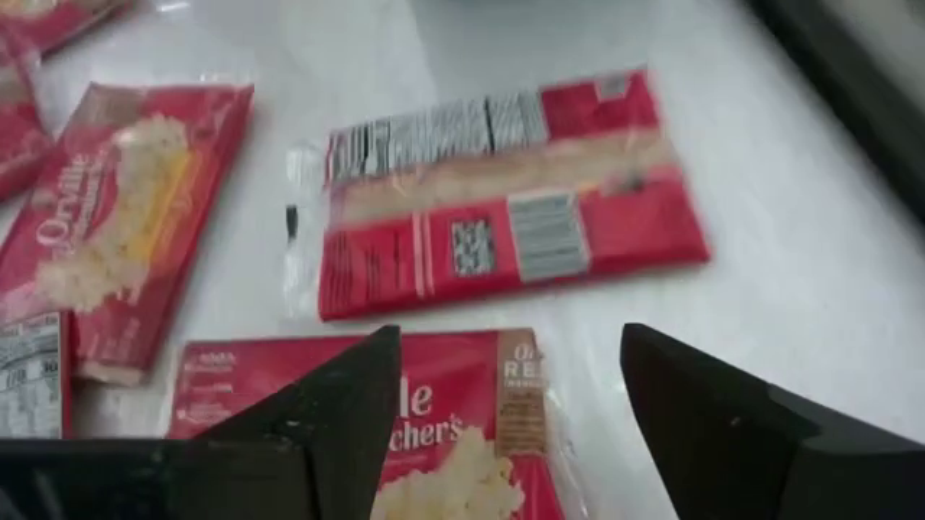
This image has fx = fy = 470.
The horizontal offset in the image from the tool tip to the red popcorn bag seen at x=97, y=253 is 18.6 centimeters left.
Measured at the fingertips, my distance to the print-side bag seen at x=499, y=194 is 9.6 centimeters.
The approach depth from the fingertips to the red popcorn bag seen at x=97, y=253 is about 11.2 centimeters.
